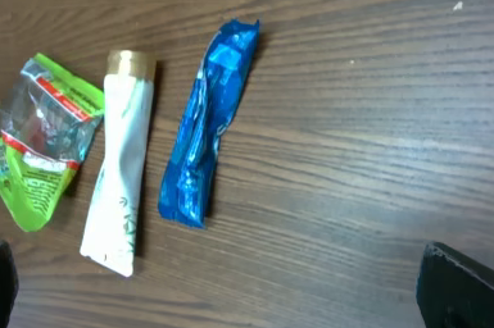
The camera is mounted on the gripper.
**Question:** Looking at the picture, what's the actual width of the green packet at pixel 51,109, in centimetres?
**Answer:** 10 cm.

**Question:** Need the green packet at pixel 51,109's length. [centimetres]
**Answer:** 16 cm.

